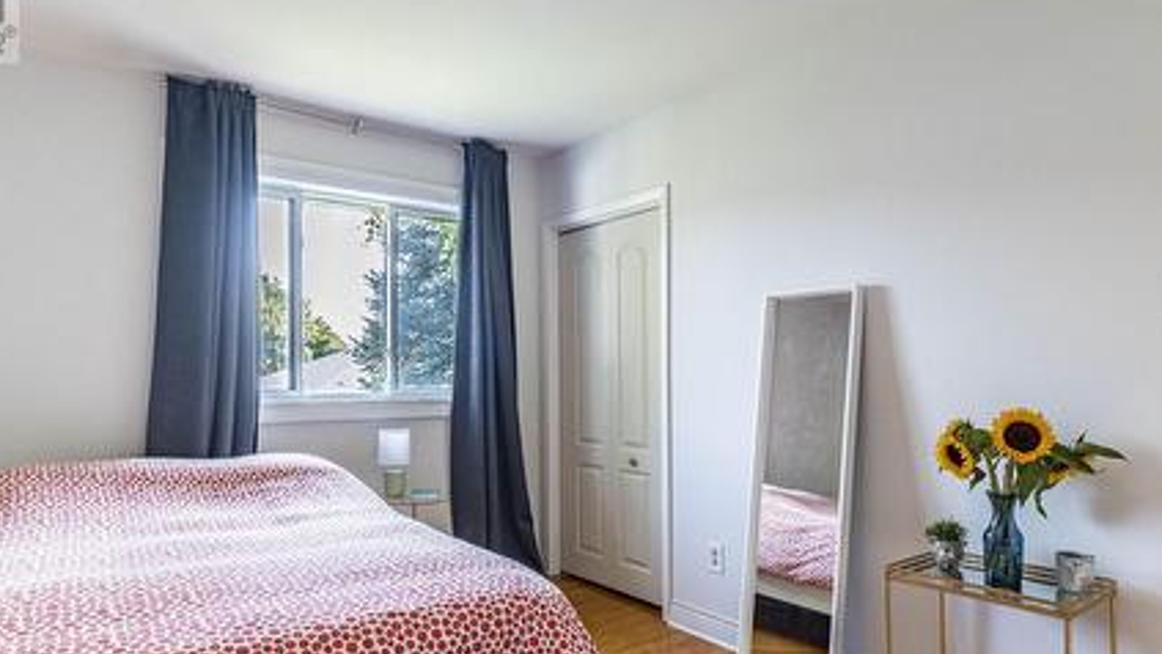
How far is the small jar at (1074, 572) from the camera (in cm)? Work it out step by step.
Edges: (1074, 550), (1074, 593)
True size ~ 11.5 cm
Size in the image = 593 - 550 = 43 px
Focal length ~ 720 px
Depth = focal length * true size / size in the image = 720 * 11.5 / 43 = 192.6 cm
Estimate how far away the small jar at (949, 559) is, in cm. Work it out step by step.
Edges: (949, 540), (949, 577)
True size ~ 11.1 cm
Size in the image = 577 - 540 = 37 px
Depth = focal length * true size / size in the image = 720 * 11.1 / 37 = 216.0 cm
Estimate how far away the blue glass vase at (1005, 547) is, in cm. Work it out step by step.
Edges: (1003, 492), (1003, 589)
True size ~ 27.0 cm
Size in the image = 589 - 492 = 97 px
Depth = focal length * true size / size in the image = 720 * 27.0 / 97 = 200.4 cm
